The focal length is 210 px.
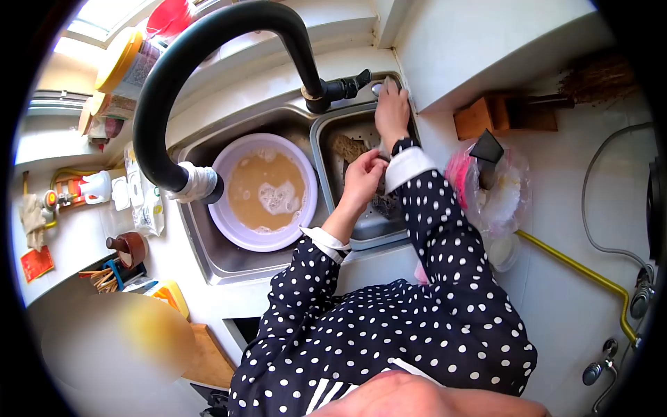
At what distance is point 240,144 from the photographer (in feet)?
1.800

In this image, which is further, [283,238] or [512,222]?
[283,238]

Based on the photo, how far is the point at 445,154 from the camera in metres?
0.418

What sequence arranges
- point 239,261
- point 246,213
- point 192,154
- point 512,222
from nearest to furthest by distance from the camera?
1. point 512,222
2. point 192,154
3. point 239,261
4. point 246,213

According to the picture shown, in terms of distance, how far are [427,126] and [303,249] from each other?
0.359 m

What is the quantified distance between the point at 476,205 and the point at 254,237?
555 mm

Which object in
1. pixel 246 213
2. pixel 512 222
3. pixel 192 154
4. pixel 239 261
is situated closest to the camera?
pixel 512 222

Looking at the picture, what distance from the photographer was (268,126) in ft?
1.708

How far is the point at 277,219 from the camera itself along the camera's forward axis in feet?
2.052

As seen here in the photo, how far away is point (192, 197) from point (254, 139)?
43.0cm

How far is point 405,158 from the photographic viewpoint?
34.1 cm

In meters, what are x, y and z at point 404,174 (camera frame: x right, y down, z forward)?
(0.111, -0.064, 0.343)

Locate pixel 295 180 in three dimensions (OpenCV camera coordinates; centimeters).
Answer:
(-12.2, -9.3, 60.6)

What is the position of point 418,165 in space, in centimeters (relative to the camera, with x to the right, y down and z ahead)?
(13.2, -7.8, 32.9)

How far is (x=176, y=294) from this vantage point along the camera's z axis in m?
0.451

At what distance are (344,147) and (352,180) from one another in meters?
0.171

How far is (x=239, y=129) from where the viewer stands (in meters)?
0.478

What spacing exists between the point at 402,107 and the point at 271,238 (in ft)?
1.572

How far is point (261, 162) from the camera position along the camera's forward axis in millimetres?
591

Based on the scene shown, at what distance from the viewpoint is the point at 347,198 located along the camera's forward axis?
1.131 feet

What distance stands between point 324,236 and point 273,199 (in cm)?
33.0

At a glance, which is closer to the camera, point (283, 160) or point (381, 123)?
point (381, 123)
